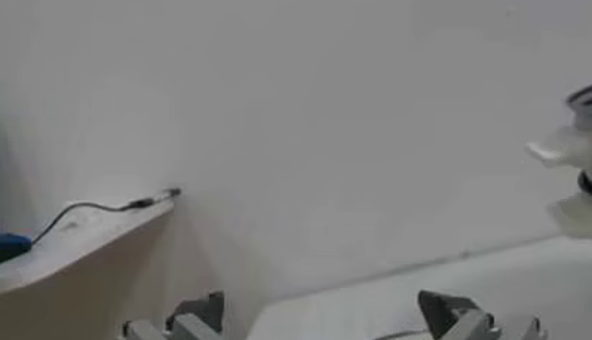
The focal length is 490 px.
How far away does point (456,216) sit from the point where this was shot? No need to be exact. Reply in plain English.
Approximately 720 millimetres.
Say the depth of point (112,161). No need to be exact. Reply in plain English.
Point (112,161) sits about 806 millimetres away.
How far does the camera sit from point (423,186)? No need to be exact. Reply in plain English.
Estimated at 720 millimetres.
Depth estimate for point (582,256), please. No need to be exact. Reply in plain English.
It's about 613 millimetres away.
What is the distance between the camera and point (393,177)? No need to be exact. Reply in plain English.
I'd say 725 millimetres.
